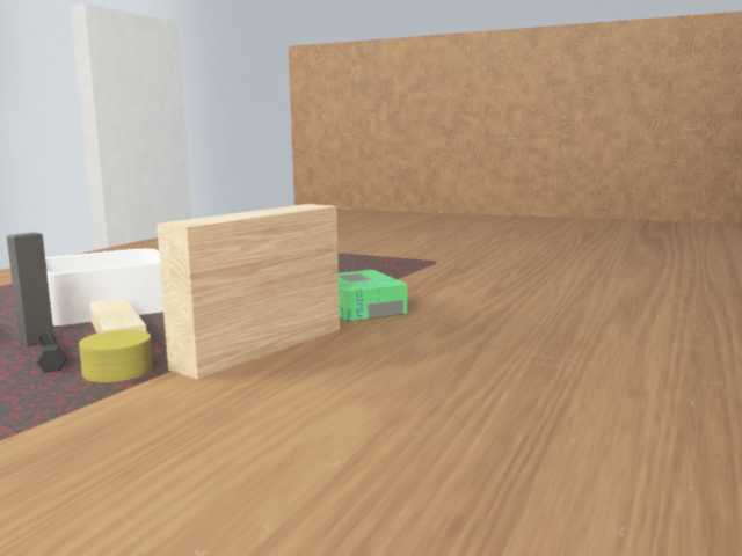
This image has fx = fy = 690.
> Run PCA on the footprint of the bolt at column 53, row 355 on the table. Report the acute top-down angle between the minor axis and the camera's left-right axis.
27 degrees
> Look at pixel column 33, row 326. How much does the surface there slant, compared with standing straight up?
0 degrees
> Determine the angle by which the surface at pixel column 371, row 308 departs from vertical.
0 degrees
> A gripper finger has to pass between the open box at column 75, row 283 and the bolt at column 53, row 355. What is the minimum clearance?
6.2 cm
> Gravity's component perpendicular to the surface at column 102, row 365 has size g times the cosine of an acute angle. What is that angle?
90 degrees
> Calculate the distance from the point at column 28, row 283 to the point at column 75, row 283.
6.0 cm
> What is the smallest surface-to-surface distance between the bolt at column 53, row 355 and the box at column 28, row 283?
1.4 cm
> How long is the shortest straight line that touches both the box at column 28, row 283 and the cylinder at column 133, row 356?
7.8 cm
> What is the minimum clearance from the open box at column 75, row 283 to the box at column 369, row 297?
12.5 cm
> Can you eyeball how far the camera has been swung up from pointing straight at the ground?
78 degrees
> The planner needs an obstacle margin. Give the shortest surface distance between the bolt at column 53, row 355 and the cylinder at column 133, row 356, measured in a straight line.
1.3 cm
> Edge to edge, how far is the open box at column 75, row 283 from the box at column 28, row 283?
3.3 cm
